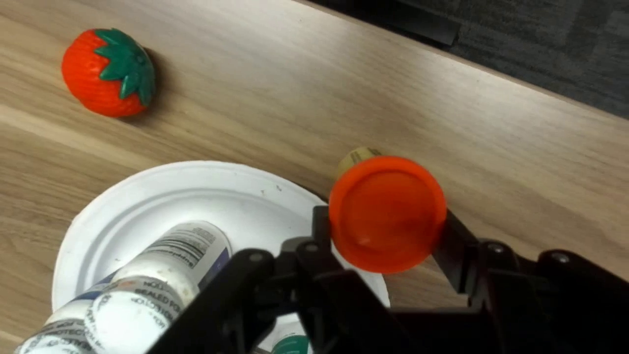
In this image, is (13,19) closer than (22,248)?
Yes

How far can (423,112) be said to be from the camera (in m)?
0.214

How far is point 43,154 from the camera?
0.232 meters

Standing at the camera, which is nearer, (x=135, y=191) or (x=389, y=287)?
(x=135, y=191)

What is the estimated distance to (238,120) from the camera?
22.1cm

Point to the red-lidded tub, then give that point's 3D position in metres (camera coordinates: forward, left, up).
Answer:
(385, 209), at (0.153, -0.030, -0.013)

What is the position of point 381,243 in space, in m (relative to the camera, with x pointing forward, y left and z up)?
(0.156, -0.028, -0.028)

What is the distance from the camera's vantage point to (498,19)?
119.4cm

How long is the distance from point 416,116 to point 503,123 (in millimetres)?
51

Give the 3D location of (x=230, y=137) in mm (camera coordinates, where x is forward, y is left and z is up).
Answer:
(223, 53, 26)

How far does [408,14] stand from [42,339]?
50.13 inches

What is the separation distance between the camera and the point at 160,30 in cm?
21.2

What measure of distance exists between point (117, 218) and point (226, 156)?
75 millimetres

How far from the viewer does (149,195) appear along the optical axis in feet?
0.704

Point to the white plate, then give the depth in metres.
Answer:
[265,201], 0.214 metres

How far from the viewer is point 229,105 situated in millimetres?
219

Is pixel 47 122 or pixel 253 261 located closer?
pixel 253 261

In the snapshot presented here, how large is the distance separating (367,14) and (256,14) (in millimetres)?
1108

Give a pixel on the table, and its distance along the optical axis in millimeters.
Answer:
[516, 148], 215 millimeters

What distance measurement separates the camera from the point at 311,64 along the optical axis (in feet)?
0.693
